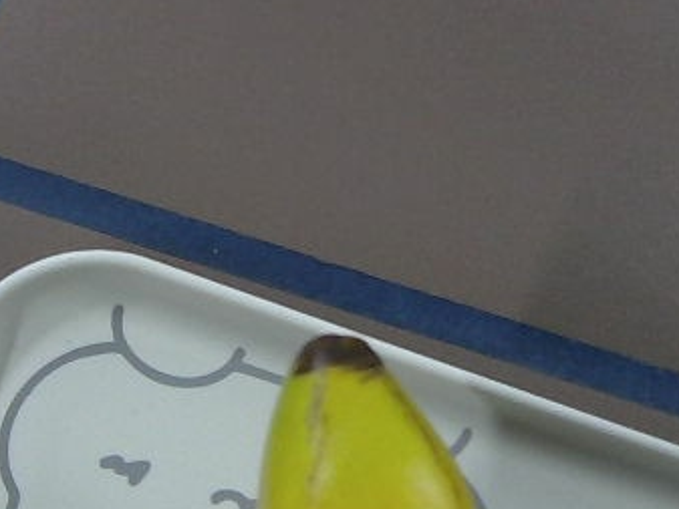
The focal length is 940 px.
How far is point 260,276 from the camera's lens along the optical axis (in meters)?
0.22

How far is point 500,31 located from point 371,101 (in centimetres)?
3.7

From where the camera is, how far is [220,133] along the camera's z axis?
22.2 centimetres

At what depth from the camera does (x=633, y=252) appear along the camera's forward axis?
0.23 meters

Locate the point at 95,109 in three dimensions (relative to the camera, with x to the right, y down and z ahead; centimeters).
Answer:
(-5.8, -3.5, 22.0)

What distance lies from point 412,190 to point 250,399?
62mm

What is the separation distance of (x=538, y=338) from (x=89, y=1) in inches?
5.30

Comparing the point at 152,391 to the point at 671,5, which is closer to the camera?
the point at 152,391

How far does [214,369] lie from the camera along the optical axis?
0.21 meters

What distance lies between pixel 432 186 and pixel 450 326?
3.4 cm

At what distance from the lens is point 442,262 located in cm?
22.2

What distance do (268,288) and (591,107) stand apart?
0.09 meters

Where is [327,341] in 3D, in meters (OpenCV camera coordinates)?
(-0.002, 0.014, 0.155)

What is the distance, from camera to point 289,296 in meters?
0.22

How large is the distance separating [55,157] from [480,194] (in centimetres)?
10.1

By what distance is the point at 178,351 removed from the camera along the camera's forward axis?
0.697 feet

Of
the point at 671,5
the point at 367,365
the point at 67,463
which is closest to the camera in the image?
the point at 367,365

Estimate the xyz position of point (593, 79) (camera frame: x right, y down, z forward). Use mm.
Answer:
(62, -43, 230)

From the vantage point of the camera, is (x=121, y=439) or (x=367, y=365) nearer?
(x=367, y=365)

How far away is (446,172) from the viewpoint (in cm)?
22.5

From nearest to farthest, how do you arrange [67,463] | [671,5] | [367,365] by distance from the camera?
1. [367,365]
2. [67,463]
3. [671,5]

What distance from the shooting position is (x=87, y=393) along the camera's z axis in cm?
21.0

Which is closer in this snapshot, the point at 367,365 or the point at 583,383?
the point at 367,365
